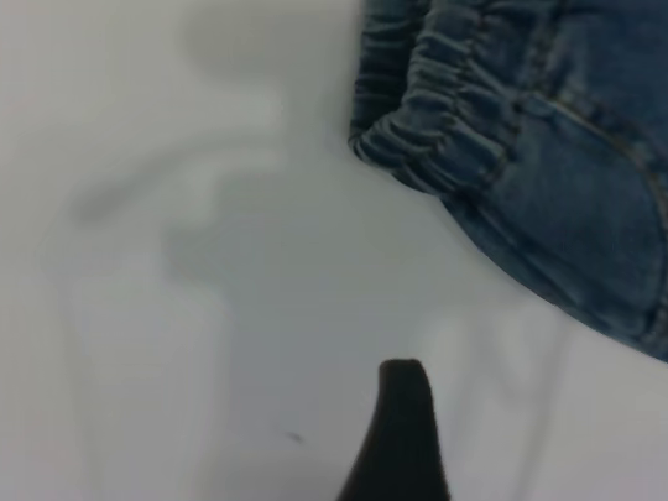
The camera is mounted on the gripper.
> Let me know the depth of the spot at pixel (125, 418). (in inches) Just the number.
10.9
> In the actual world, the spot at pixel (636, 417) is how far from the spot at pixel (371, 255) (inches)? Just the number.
4.7
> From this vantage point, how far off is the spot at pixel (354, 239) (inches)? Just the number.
11.0
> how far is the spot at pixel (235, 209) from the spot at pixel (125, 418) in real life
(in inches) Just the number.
3.4
